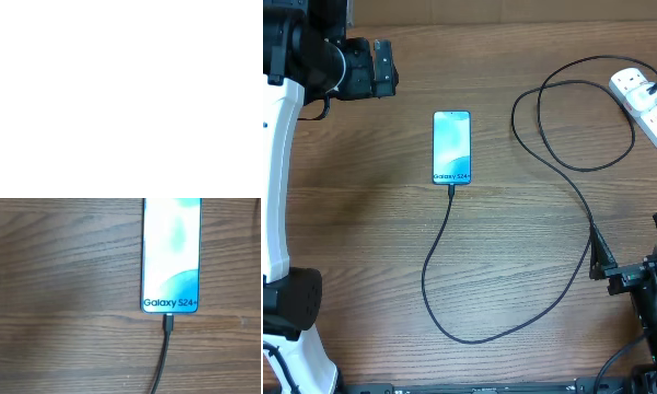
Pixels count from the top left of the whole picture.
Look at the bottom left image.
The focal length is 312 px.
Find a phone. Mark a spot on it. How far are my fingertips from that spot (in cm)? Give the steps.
Where the fingertips would meet: pixel (111, 371), depth ~ 9.5 cm
Phone: pixel (171, 252), depth ~ 39.5 cm
Forward = object depth - fingertip depth = 39.5 - 9.5 = 30.0 cm
Right of the fingertips ~ 7.3 cm
Down from the fingertips ~ -4.6 cm
Straight-line distance = sqrt(forward**2 + right**2 + down**2) = sqrt(30.0**2 + 7.3**2 + (-4.6)**2) = 31.2 cm
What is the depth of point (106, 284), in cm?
39.0
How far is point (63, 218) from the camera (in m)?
0.380
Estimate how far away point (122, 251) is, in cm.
39.3
